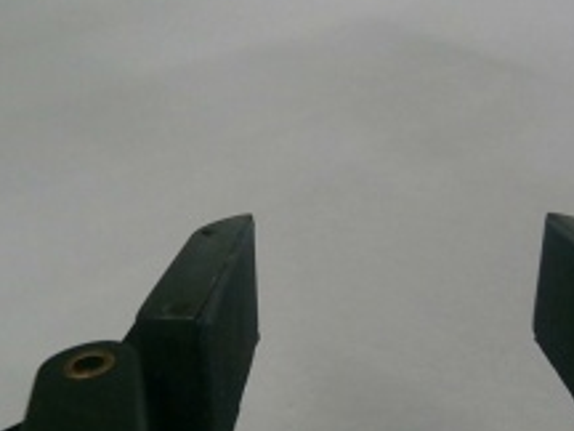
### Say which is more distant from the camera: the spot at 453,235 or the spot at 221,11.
spot at 221,11

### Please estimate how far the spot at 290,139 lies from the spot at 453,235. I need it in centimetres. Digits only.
7.7

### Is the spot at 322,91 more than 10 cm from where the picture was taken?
Yes

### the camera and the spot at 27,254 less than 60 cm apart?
Yes

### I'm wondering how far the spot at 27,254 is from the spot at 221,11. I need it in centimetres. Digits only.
13.8

